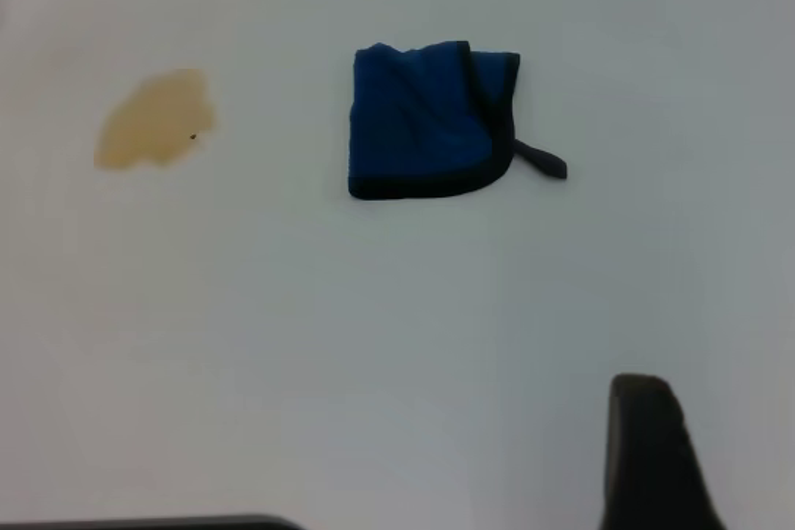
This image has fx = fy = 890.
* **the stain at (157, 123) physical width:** 7 centimetres
